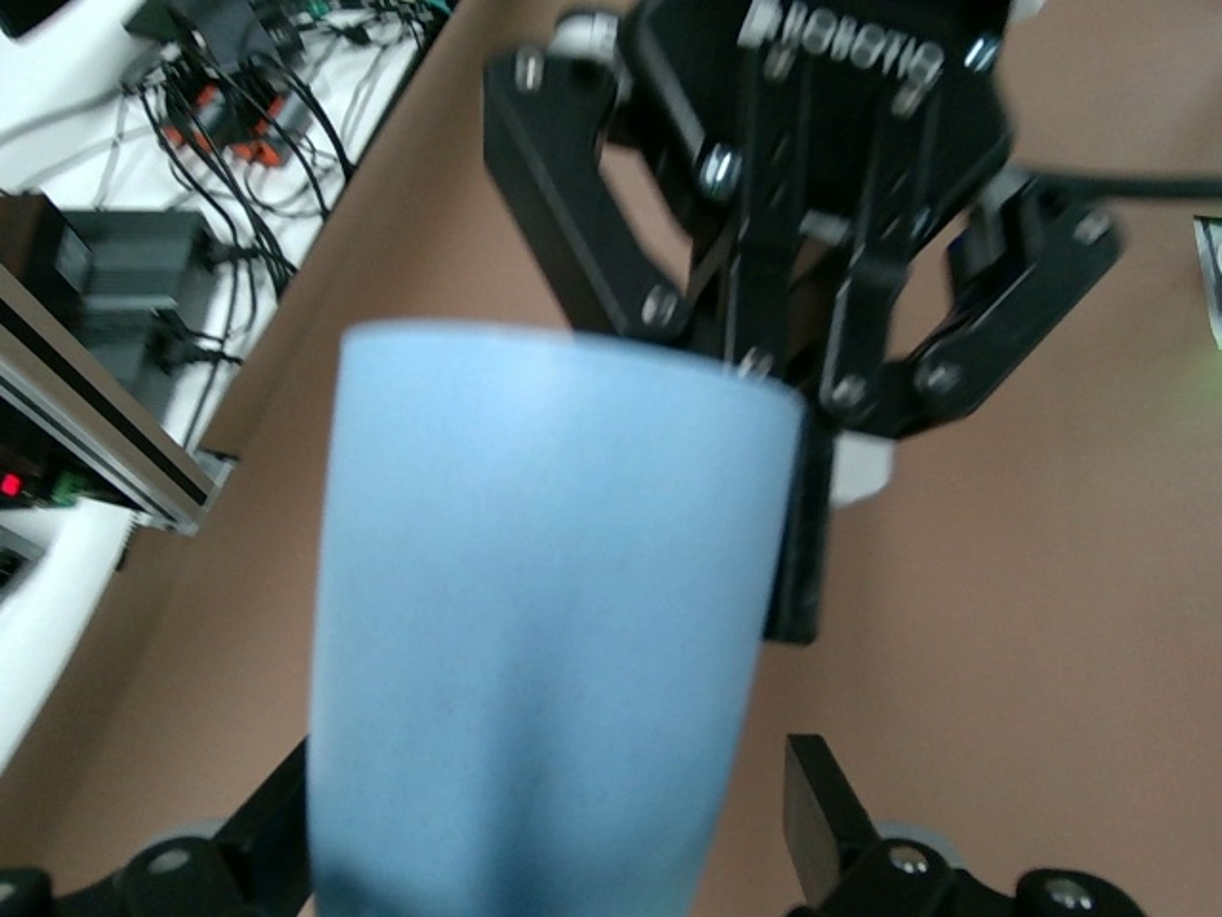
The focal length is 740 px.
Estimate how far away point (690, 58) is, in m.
0.136
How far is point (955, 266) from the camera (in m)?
0.154
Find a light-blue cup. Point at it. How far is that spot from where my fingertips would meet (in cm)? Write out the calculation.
Where the fingertips would meet: at (570, 746), depth ≈ 16.4 cm
Light-blue cup: at (554, 520), depth ≈ 8.2 cm
Forward = object depth − fingertip depth = 8.2 − 16.4 = -8.2 cm
Right of the fingertips ≈ 0.3 cm
Down from the fingertips ≈ -5.6 cm
Distance = √(forward² + right² + down²) = √((-8.2)² + 0.3² + (-5.6)²) = 9.9 cm
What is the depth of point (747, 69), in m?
0.135
